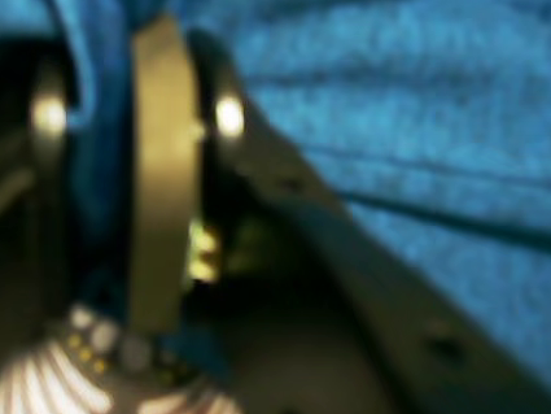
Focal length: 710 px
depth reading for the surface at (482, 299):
13.0 cm
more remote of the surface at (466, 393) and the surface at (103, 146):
the surface at (103, 146)
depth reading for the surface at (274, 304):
8.6 cm
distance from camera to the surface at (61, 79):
8.9 cm
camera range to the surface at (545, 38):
14.3 cm
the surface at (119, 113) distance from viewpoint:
9.6 cm
